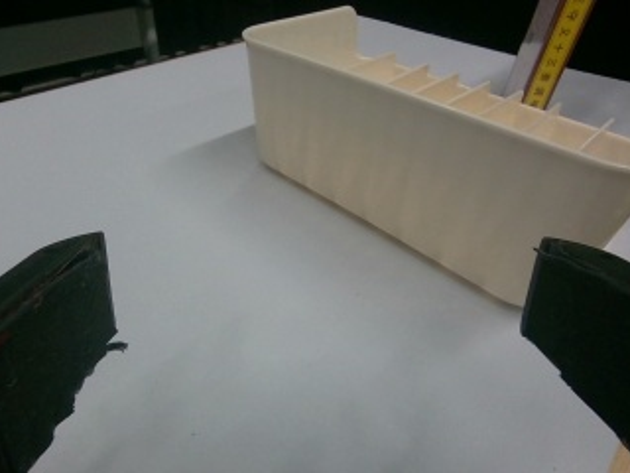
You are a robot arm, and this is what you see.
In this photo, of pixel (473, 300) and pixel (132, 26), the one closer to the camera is pixel (473, 300).
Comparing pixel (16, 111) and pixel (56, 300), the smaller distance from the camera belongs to pixel (56, 300).
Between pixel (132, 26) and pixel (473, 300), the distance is 1.75 m.
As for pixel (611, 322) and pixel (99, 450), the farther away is pixel (99, 450).
